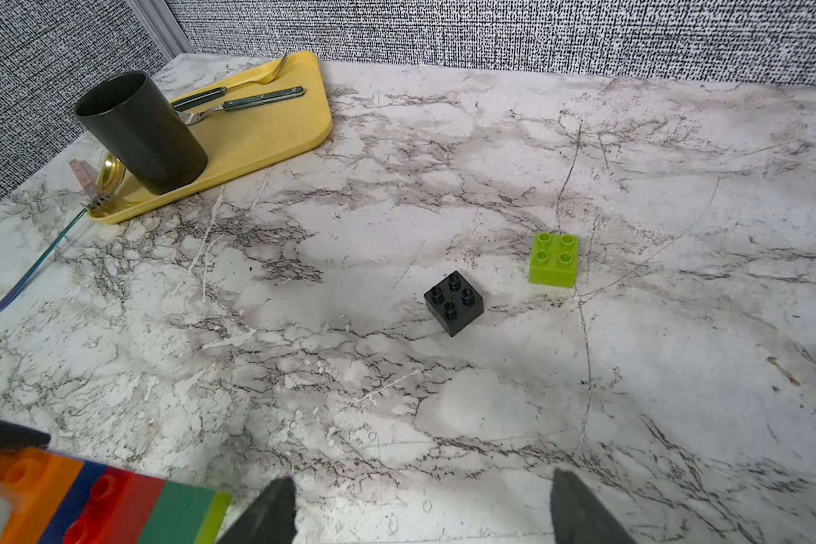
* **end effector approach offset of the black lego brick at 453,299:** 7.0 inches
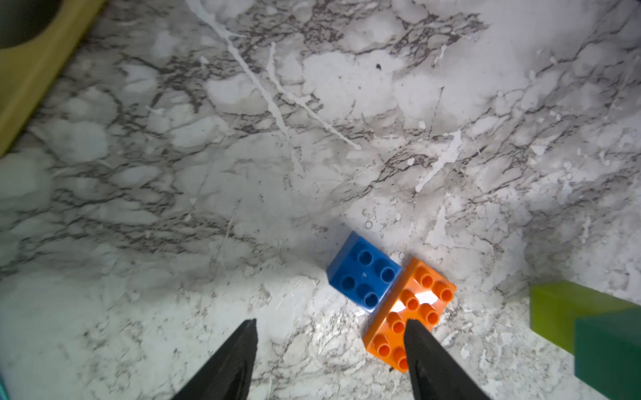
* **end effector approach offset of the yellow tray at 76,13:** 3.0 inches
